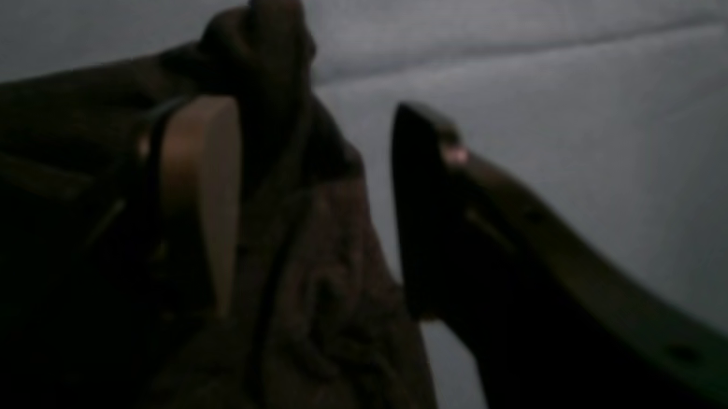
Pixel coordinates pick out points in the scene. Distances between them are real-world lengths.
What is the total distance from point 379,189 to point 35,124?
15.0 centimetres

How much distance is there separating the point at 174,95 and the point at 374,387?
14.5 centimetres

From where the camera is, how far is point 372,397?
21.1cm

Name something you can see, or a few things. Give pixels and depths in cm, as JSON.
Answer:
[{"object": "T-shirt", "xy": [273, 50], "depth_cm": 19.0}]

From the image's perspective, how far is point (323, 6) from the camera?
24.0 centimetres

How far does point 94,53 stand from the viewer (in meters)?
0.220

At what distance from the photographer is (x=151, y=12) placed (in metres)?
0.225

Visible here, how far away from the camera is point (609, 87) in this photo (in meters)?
0.260

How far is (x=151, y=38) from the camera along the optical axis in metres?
0.224

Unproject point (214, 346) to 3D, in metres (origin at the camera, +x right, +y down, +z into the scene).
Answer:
(-0.059, 0.055, 0.200)

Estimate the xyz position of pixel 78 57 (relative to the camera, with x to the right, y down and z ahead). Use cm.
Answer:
(-13.2, -6.7, 21.8)

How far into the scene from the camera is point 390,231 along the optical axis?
23.6 centimetres

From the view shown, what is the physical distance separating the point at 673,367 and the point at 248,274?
16.9 centimetres

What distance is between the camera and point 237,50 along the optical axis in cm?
19.2

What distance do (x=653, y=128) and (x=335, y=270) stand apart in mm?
172
